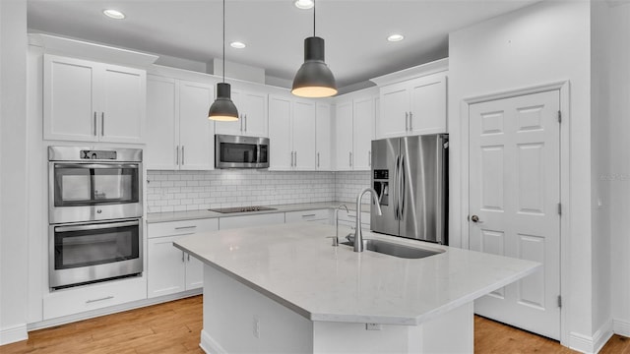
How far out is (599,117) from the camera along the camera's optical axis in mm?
2828

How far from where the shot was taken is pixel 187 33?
356 centimetres

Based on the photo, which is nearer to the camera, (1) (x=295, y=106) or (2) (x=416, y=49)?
(2) (x=416, y=49)

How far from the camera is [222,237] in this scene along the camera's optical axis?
2688mm

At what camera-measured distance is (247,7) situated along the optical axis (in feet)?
9.84

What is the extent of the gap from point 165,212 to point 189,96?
1402 mm

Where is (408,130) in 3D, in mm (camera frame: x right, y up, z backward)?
(1070, 538, -4070)

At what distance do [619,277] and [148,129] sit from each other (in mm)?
4676

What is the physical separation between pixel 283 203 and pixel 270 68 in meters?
1.96

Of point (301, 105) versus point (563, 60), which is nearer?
point (563, 60)

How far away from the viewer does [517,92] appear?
3006mm

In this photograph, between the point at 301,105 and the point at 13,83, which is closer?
the point at 13,83

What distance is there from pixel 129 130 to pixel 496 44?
11.6ft

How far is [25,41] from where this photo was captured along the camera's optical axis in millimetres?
2896

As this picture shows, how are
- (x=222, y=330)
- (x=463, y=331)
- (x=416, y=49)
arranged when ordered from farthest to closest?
1. (x=416, y=49)
2. (x=222, y=330)
3. (x=463, y=331)

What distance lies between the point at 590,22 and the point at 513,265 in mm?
2074

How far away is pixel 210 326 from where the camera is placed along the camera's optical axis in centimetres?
262

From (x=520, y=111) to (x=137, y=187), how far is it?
3.62m

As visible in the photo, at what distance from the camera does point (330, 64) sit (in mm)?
4543

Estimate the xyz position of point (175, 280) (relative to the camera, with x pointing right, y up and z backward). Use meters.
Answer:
(-1.48, -1.10, -3.76)

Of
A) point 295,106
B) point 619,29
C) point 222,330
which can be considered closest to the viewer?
point 222,330

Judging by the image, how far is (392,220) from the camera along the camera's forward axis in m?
3.99

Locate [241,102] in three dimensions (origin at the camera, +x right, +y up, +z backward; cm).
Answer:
(-93, 94, -449)
